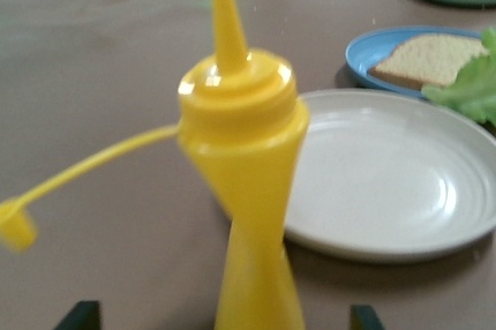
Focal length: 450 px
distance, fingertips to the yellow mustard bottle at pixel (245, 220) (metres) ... 0.037
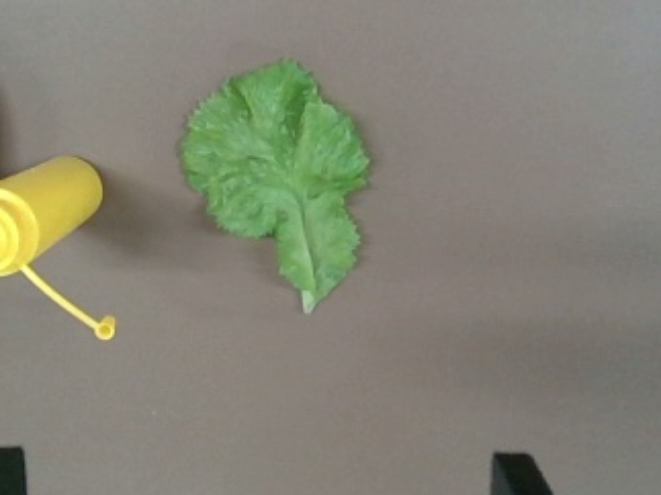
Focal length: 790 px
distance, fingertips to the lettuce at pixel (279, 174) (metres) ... 0.370
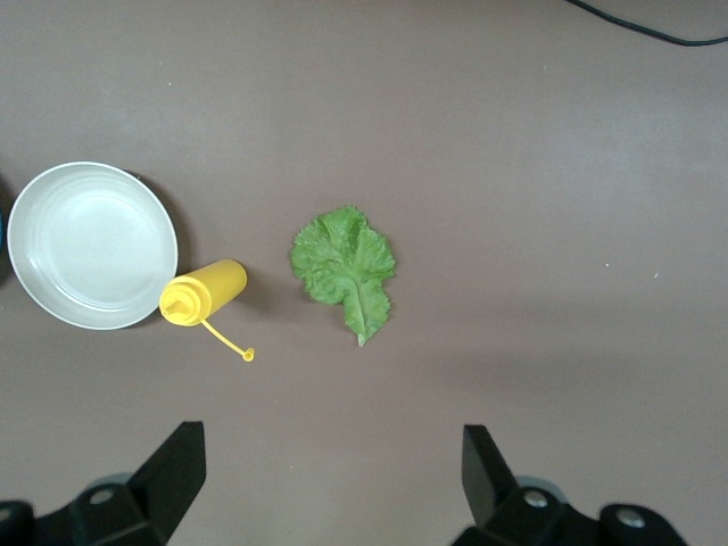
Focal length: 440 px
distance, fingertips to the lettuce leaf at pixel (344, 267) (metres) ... 0.371
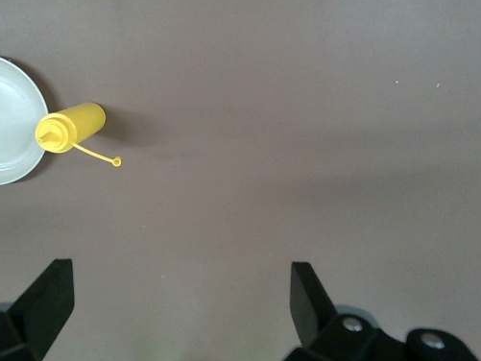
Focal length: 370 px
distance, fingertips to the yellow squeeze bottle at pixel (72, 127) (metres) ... 0.321
